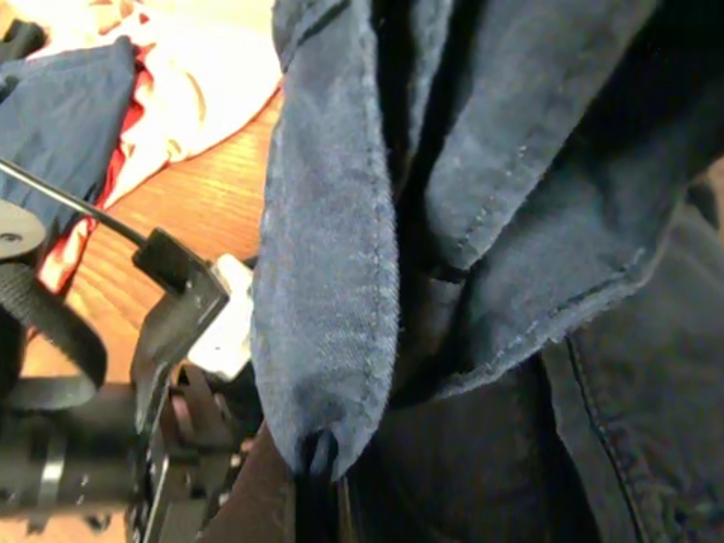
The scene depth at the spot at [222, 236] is 36.6 centimeters.
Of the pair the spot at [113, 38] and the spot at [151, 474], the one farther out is the spot at [113, 38].
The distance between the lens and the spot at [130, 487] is 18.7 centimeters.
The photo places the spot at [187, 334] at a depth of 18.3 centimeters.
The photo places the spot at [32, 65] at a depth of 52.3 centimeters.
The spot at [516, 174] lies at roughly 8.0 centimeters from the camera.
